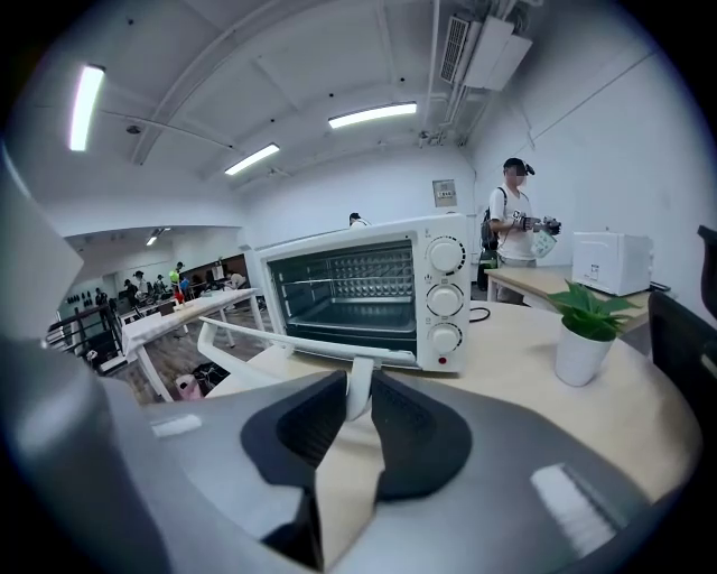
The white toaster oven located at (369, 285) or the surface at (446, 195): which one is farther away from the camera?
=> surface at (446, 195)
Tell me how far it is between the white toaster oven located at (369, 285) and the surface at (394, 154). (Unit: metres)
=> 3.83
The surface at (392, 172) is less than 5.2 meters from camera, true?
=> Yes
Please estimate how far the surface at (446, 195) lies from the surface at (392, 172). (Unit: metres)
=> 1.25
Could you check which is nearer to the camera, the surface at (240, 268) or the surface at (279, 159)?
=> surface at (279, 159)
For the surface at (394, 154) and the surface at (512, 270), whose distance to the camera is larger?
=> surface at (394, 154)
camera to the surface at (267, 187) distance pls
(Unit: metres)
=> 3.79
